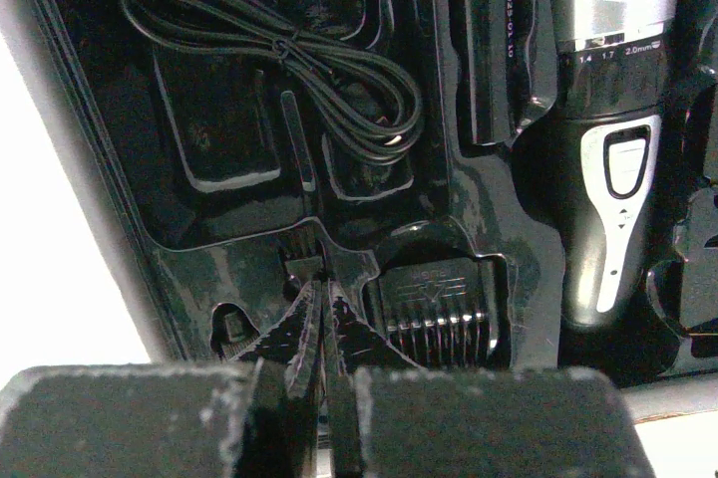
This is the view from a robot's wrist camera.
Which side of the squarish comb attachment located at column 441, row 304 is the thin stick located at column 296, row 149 on in the image, left or right?
=> left
To get to the thin stick located at column 296, row 149, what vertical direction in the photo does the squarish comb attachment located at column 441, row 304 need to move in?
=> up
